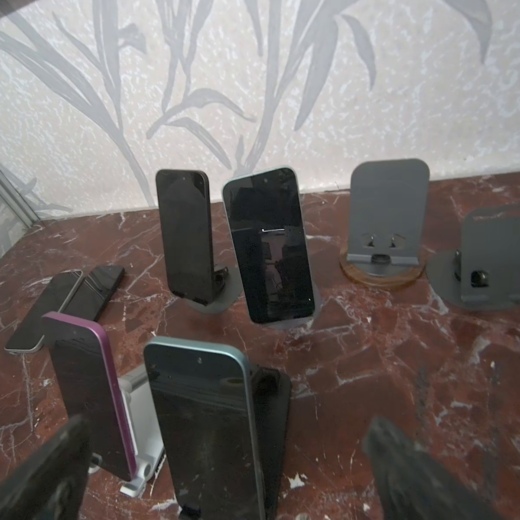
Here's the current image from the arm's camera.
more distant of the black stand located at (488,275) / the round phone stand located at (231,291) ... The round phone stand
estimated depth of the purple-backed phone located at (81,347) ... 23 centimeters
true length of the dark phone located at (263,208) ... 14 centimeters
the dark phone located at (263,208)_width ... 7 centimeters
